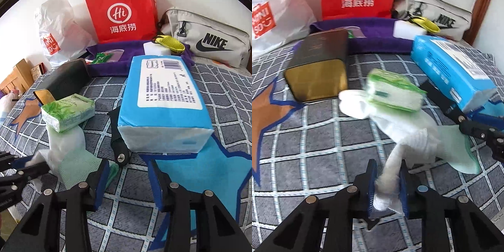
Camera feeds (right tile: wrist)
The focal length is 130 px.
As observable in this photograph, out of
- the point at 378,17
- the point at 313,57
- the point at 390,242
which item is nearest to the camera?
the point at 390,242

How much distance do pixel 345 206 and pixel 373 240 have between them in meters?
0.069

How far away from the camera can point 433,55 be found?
183 millimetres

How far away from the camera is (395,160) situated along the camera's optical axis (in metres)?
0.104

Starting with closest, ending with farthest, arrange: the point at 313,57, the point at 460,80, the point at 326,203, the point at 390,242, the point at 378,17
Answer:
1. the point at 326,203
2. the point at 390,242
3. the point at 313,57
4. the point at 460,80
5. the point at 378,17

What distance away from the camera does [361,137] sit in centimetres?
14.5

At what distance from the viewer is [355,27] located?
12.58 inches

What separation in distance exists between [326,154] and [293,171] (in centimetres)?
4.4

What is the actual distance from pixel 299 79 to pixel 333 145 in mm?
90

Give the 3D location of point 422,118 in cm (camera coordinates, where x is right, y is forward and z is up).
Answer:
(4.4, 13.0, 0.8)

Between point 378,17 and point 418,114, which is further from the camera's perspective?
point 378,17

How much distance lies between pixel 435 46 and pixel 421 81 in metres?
0.068

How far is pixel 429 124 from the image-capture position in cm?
12.7

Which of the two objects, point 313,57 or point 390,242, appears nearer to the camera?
point 390,242

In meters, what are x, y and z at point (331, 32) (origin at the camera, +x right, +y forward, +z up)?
(-0.080, 0.174, 0.157)

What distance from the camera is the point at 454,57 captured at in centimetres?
16.7

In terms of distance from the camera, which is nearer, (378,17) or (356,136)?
(356,136)

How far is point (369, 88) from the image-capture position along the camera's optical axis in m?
0.119

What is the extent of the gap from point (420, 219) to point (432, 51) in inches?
9.19

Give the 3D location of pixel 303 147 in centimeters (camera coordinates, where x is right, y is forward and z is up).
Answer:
(-8.3, 13.2, -2.4)

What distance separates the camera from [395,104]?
12.1cm

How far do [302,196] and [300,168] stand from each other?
1.14 inches

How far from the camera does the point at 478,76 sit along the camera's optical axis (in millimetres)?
149
